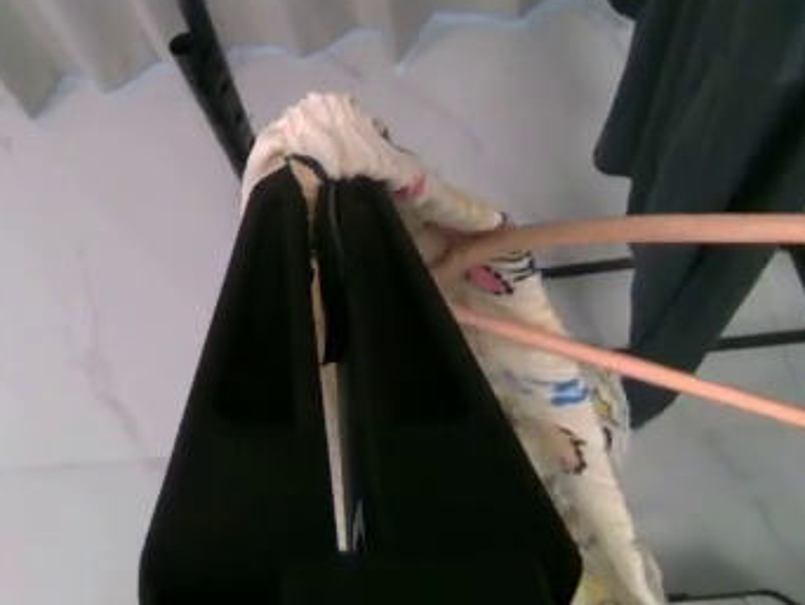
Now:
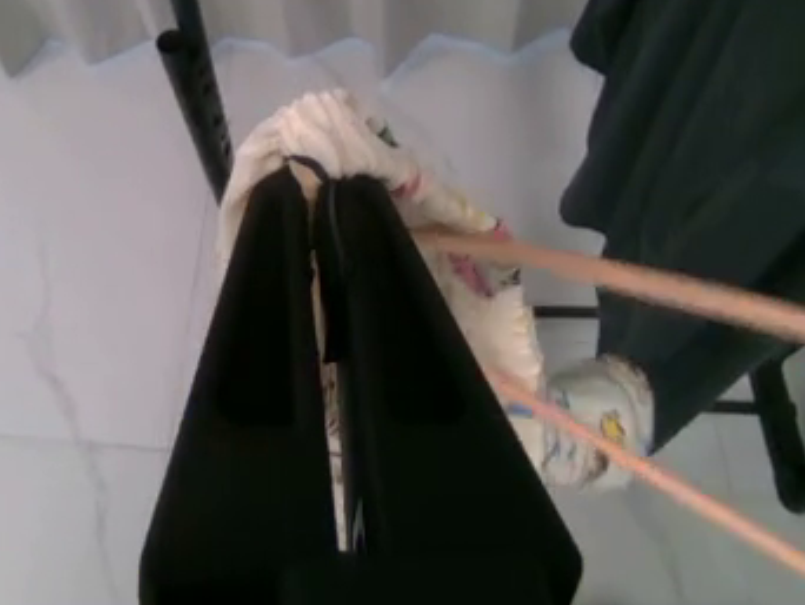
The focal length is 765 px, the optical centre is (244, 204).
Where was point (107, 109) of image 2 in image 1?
[129, 134]
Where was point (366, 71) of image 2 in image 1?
[377, 59]
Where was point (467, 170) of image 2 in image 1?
[492, 141]
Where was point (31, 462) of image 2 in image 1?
[104, 486]
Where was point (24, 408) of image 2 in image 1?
[90, 435]
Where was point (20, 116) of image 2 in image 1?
[46, 154]
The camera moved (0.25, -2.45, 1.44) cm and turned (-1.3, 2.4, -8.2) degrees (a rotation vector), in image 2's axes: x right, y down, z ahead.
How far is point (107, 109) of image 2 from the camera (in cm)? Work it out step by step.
Match in image 1: (129, 134)
Lens distortion: small
Without the rotation = (129, 134) rotated by (1.3, -2.4, 8.2) degrees = (108, 98)
Disparity in y = 98 − 109 = -11 px
Pixels from centre = 98 − 204 = -106 px
Depth = (focal length × move down − pixels from centre × move ahead) ÷ disparity = (765 × (-2.45) − (-106) × 1.44) ÷ (-11) = (-1874.25 − (-152.64)) ÷ (-11) = -1721.61 ÷ (-11) = 156.5 cm
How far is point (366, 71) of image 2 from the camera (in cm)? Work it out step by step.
Match in image 1: (377, 59)
Lens distortion: small
Without the rotation = (377, 59) rotated by (1.3, -2.4, 8.2) degrees = (365, 60)
Disparity in y = 60 − 71 = -11 px
Pixels from centre = 60 − 204 = -144 px
Depth = (focal length × move down − pixels from centre × move ahead) ÷ disparity = (765 × (-2.45) − (-144) × 1.44) ÷ (-11) = (-1874.25 − (-207.36)) ÷ (-11) = -1666.89 ÷ (-11) = 151.5 cm
